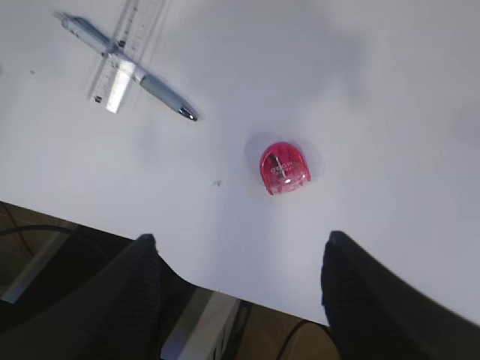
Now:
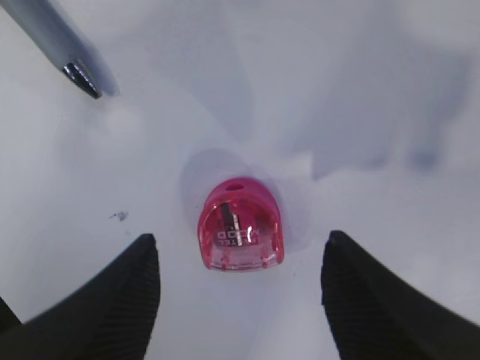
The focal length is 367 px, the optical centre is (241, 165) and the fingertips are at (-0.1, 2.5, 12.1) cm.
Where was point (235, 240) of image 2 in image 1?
[281, 171]
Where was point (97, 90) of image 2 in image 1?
[195, 117]
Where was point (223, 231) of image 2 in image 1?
[273, 167]
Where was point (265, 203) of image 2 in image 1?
[291, 146]
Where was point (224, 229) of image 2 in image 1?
[273, 166]
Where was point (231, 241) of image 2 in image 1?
[279, 172]
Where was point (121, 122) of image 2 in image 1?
[209, 131]
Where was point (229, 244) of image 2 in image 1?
[278, 174]
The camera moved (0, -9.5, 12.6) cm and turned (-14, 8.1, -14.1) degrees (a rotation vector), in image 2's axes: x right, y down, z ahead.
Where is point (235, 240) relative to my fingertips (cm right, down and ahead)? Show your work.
In image 1: (281, 171)
Lens distortion: small
Corrected for the turn = (281, 171) rotated by (14, -8.1, 14.1) degrees = (238, 84)
Disparity in y = 84 - 240 = -156 px
Pixels from centre = 84 - 165 = -81 px
Depth = (focal length * move down - pixels from centre * move ahead) / disparity = (367 * (-9.5) - (-81) * 12.6) / (-156) = (-3486.5 - (-1020.6)) / (-156) = -2465.9 / (-156) = 15.8 cm
Right of the camera = (x - centre x) * depth / focal length = (235 - 241) * 15.8 / 367 = -0.3 cm
Down from the camera = (y - centre y) * depth / focal length = (240 - 165) * 15.8 / 367 = 3.2 cm
From the fingertips = (right, down, depth) - fingertips = (-0.3, 3.2, 15.8) - (-0.1, 2.5, 12.1) = (-0.2, 0.7, 3.7) cm
Between the fingers? no
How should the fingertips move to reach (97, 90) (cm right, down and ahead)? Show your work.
In image 1: (195, 117)
Lens distortion: small
Corrected for the turn = (195, 117) rotated by (14, -8.1, 14.1) degrees = (162, 1)
Disparity in y = 1 - 90 = -89 px
Pixels from centre = 1 - 165 = -164 px
Depth = (focal length * move down - pixels from centre * move ahead) / disparity = (367 * (-9.5) - (-164) * 12.6) / (-89) = (-3486.5 - (-2066.4)) / (-89) = -1420.1 / (-89) = 16.0 cm
Right of the camera = (x - centre x) * depth / focal length = (97 - 241) * 16.0 / 367 = -6.3 cm
Down from the camera = (y - centre y) * depth / focal length = (90 - 165) * 16.0 / 367 = -3.3 cm
From the fingertips = (right, down, depth) - fingertips = (-6.3, -3.3, 16.0) - (-0.1, 2.5, 12.1) = (-6.2, -5.8, 3.9) cm
Between the fingers? no
